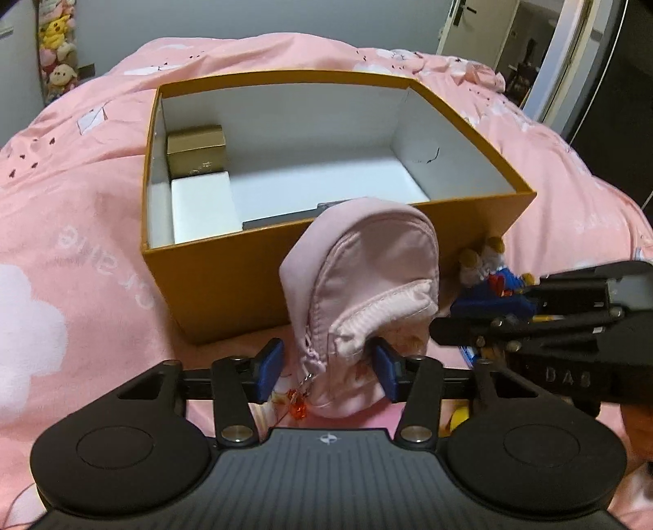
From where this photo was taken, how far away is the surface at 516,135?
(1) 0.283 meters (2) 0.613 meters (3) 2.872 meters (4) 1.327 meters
(2)
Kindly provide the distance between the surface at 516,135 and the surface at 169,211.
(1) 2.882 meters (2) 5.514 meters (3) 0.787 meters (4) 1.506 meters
(3)
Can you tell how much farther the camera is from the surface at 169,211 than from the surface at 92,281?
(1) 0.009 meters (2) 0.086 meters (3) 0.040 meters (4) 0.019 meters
(2)
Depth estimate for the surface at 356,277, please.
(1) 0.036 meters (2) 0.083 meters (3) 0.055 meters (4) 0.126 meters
(4)
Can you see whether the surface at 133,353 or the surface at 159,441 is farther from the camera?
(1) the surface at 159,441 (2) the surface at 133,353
(2)
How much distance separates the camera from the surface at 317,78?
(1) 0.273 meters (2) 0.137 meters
(1)
